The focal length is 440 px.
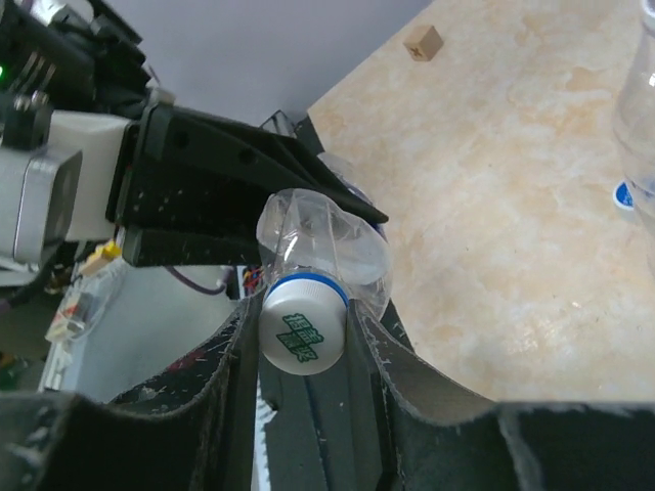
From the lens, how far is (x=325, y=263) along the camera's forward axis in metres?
0.177

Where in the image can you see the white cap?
[300,344]

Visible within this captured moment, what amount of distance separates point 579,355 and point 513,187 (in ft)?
0.504

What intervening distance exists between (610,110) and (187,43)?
1.839 feet

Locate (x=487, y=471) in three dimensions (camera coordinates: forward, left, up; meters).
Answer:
(0.031, -0.011, -0.016)

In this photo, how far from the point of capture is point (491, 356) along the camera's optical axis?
31.1 cm

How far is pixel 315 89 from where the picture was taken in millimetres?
742

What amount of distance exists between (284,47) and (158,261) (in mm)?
572

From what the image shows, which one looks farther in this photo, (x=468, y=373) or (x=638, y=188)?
(x=468, y=373)

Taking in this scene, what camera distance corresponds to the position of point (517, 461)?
1.27 inches

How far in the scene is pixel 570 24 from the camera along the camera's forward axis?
0.439 meters

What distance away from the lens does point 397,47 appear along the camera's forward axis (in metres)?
0.625

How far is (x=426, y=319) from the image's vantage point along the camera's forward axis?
1.182 ft

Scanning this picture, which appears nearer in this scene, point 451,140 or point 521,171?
point 521,171

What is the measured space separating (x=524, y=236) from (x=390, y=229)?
0.131 meters

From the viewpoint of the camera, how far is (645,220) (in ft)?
0.689

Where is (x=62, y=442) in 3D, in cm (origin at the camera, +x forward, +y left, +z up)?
(3.2, 1.9, -1.4)

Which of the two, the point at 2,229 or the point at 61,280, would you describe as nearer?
the point at 2,229
